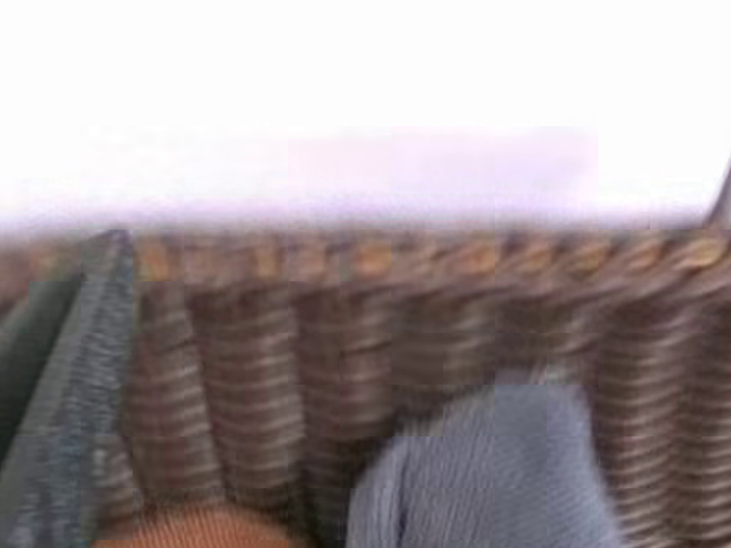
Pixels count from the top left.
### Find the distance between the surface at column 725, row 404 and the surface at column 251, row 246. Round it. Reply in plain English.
Close to 11 centimetres.

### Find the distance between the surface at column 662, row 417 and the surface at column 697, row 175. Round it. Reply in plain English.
Close to 6 centimetres.

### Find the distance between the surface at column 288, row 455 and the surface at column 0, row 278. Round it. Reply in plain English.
Close to 7 centimetres.

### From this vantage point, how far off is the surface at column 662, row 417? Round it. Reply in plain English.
Somewhere near 23 centimetres.

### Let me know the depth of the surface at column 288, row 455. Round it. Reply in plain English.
It's roughly 23 centimetres from the lens.

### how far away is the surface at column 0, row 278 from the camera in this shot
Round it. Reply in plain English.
It's about 20 centimetres away.

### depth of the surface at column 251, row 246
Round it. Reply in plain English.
Approximately 20 centimetres.

